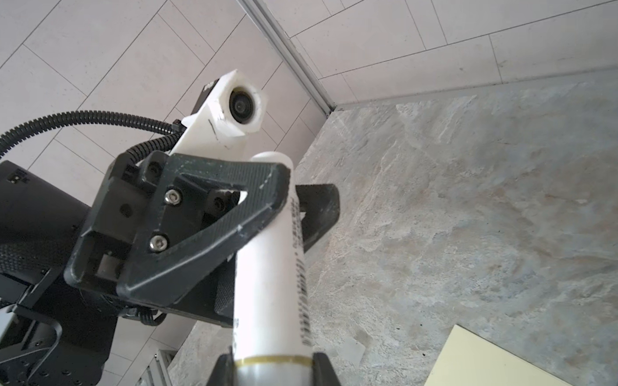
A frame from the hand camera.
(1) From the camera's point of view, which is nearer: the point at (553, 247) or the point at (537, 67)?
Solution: the point at (553, 247)
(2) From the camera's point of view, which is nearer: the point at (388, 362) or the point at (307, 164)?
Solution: the point at (388, 362)
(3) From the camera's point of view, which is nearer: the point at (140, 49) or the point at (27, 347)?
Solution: the point at (27, 347)
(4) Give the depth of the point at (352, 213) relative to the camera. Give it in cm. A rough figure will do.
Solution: 55 cm
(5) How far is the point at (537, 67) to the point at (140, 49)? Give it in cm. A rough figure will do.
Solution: 68 cm
